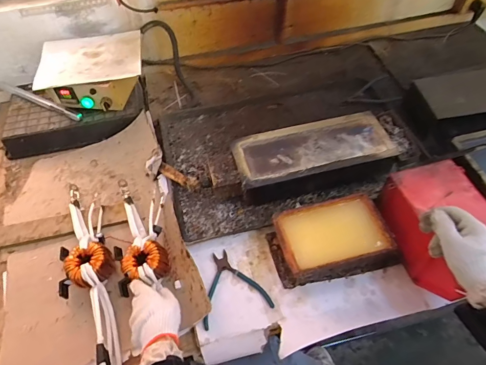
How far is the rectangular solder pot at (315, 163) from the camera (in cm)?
77.5
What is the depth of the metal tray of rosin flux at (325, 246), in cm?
66.1
